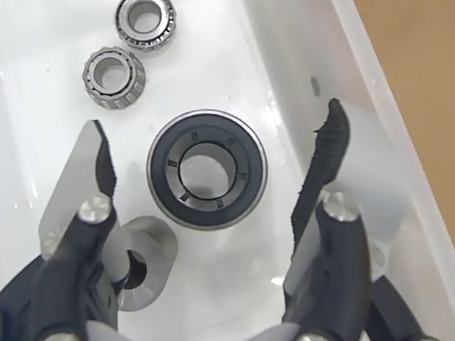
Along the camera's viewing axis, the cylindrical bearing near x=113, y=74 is 8.7 in out.
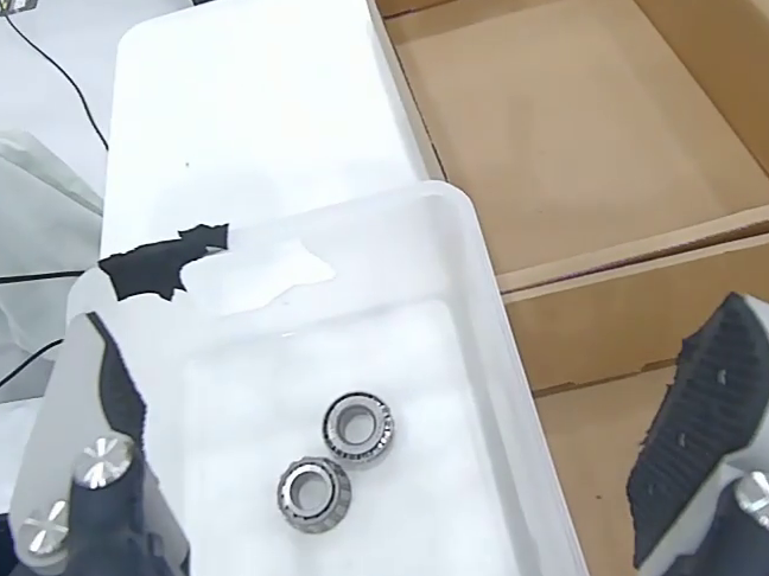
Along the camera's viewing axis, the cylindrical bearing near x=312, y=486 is 11.8 in out.
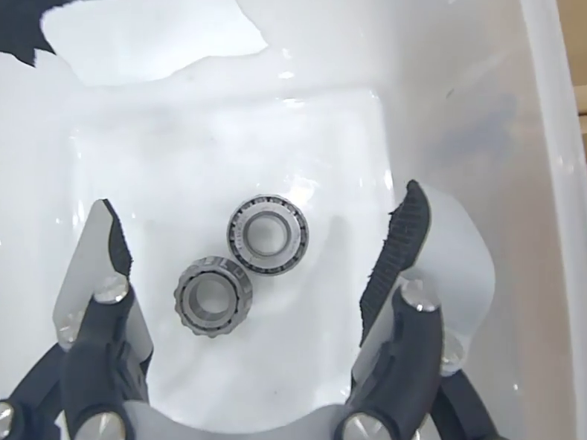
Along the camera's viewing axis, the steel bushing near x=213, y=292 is 6.8 in out.
